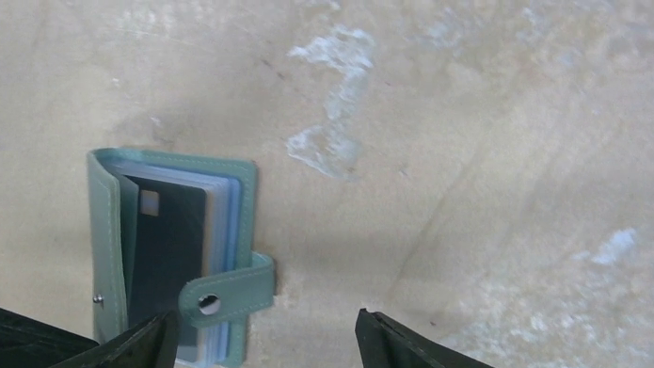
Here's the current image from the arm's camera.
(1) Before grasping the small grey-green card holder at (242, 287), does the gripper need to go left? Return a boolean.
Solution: True
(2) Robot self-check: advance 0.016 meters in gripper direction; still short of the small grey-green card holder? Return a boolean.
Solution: True
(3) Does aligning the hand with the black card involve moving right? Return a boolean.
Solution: False
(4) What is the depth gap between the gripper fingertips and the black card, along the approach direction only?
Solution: Approx. 0.054 meters
